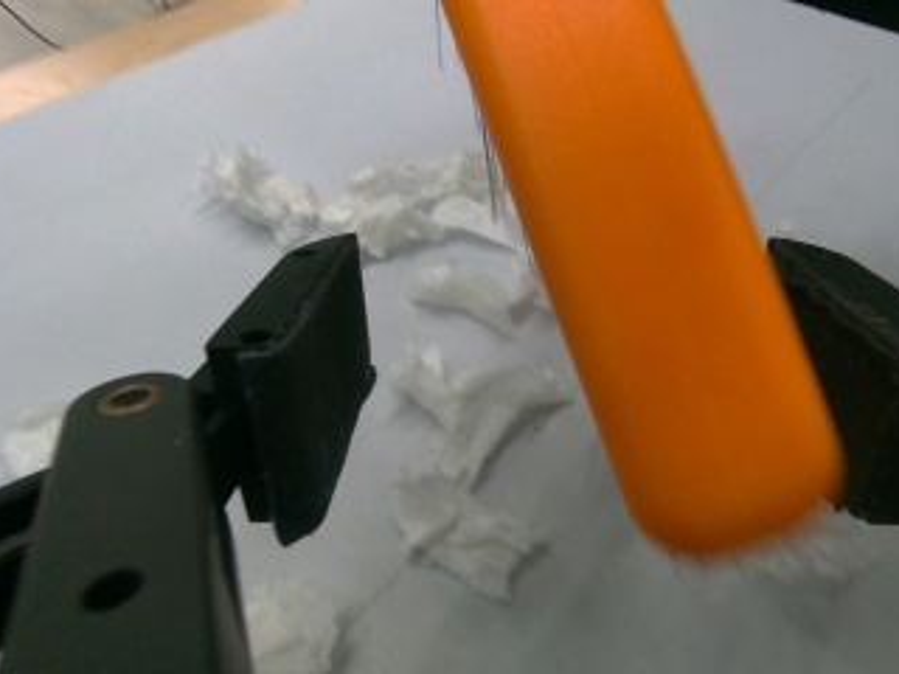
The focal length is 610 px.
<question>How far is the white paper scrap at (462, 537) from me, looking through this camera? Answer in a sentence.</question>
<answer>From the viewpoint of this photo, the white paper scrap at (462, 537) is 16 centimeters away.</answer>
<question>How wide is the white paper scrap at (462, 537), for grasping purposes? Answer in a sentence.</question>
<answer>The width across the white paper scrap at (462, 537) works out to 2 centimeters.</answer>
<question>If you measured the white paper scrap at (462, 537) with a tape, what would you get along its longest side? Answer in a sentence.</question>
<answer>Physically, the white paper scrap at (462, 537) is about 4 centimeters in length.</answer>
